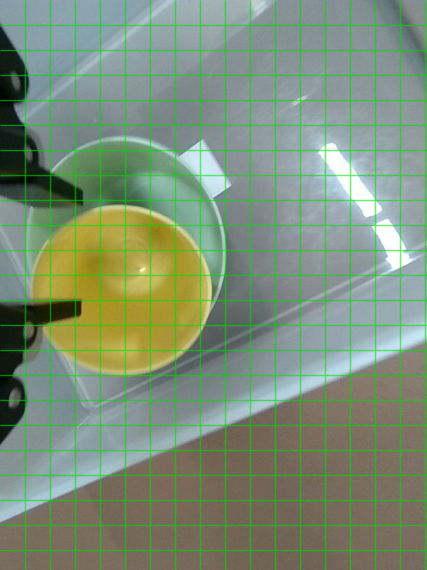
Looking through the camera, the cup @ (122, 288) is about 9.2 inches away.
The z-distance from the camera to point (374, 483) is 9.4 inches.
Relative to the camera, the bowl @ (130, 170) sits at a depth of 9.4 inches.
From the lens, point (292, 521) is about 10.0 inches away.
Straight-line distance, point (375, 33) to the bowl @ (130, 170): 6.3 inches.
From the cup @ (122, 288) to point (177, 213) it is 2.3 inches.
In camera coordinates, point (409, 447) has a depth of 9.1 inches.
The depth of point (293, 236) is 9.2 inches.
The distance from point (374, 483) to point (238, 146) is 8.8 inches.
